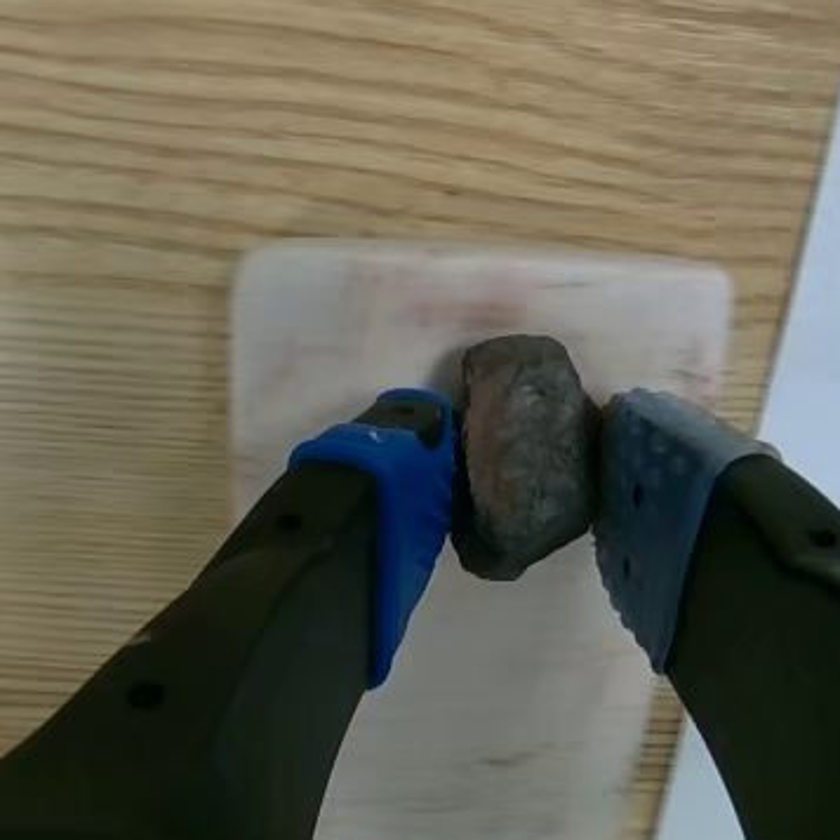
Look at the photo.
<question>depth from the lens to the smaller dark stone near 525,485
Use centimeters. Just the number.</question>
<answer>13</answer>
